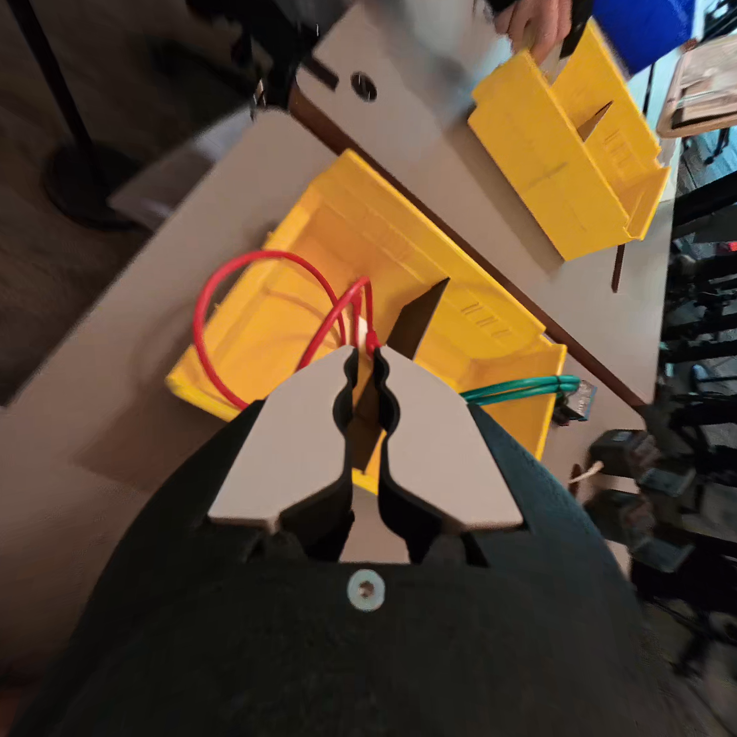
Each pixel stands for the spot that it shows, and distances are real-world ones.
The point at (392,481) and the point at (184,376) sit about 19.3 centimetres from each other.
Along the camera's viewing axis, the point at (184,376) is 21.5 centimetres out.
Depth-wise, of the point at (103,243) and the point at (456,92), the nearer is the point at (456,92).
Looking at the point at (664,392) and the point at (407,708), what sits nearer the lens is the point at (407,708).
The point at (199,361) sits 22.5 centimetres from the camera.
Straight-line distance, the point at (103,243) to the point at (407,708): 114.9 centimetres.
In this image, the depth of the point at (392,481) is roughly 7.3 centimetres.
